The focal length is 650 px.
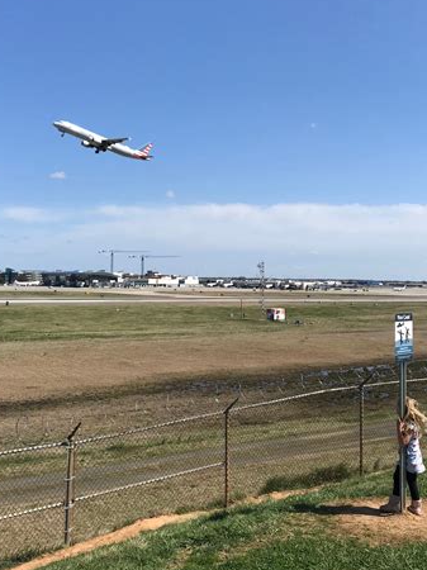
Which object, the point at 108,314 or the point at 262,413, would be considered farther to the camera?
the point at 108,314

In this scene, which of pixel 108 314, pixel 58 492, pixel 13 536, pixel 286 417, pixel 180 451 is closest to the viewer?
pixel 13 536

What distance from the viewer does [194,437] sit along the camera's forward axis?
20.2 metres

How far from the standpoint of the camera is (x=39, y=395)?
89.2 feet

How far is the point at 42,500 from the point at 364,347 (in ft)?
118

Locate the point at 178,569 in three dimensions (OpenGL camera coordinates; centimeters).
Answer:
(-44, -350, -828)

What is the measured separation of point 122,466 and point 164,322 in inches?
1897

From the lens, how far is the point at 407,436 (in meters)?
10.3

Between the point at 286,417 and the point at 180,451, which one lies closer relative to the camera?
the point at 180,451

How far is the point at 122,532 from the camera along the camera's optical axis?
38.4ft

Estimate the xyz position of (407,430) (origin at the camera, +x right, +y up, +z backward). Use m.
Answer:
(3.02, -2.26, -10.38)

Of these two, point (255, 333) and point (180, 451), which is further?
point (255, 333)

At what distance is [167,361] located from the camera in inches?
1494

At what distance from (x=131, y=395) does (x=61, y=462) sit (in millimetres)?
10314

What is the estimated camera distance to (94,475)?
626 inches

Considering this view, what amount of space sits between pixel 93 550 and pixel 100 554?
2.48ft

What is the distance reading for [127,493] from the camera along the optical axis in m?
14.9

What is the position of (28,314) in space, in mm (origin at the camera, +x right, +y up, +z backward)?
(-19884, -3208, -70011)

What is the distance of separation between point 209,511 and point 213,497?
60.9 inches

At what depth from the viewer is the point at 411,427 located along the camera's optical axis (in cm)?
1041

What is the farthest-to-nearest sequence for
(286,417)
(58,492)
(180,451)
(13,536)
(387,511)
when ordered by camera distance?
1. (286,417)
2. (180,451)
3. (58,492)
4. (13,536)
5. (387,511)

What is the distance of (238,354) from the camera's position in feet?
139

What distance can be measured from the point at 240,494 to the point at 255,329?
45.1 meters
